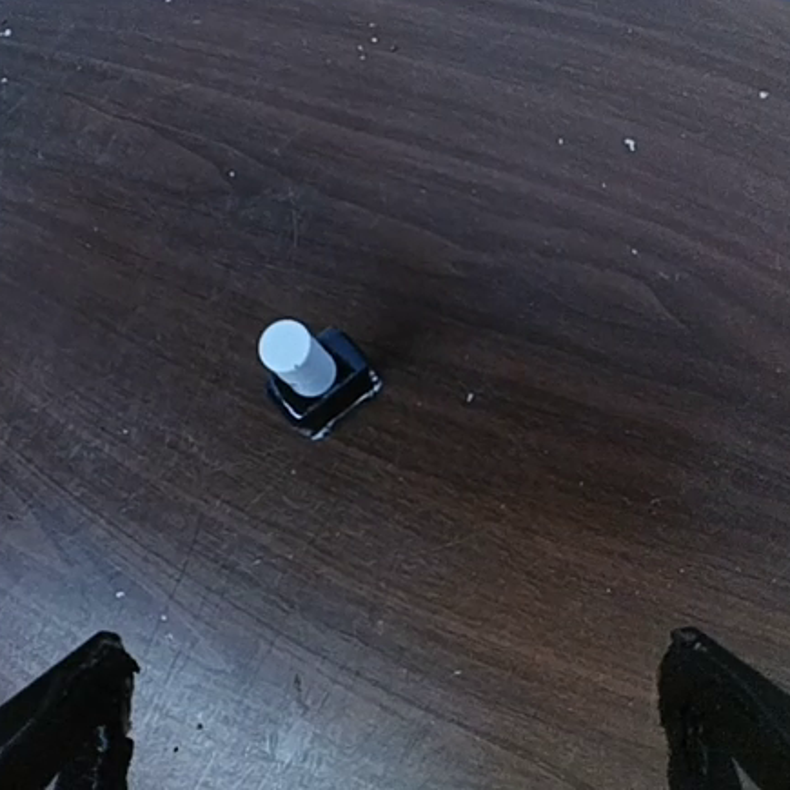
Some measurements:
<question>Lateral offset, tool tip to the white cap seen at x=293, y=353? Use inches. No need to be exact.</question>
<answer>Close to 1 inch left.</answer>
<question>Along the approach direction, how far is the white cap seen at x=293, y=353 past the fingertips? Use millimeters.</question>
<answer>About 94 millimeters, forward only.</answer>
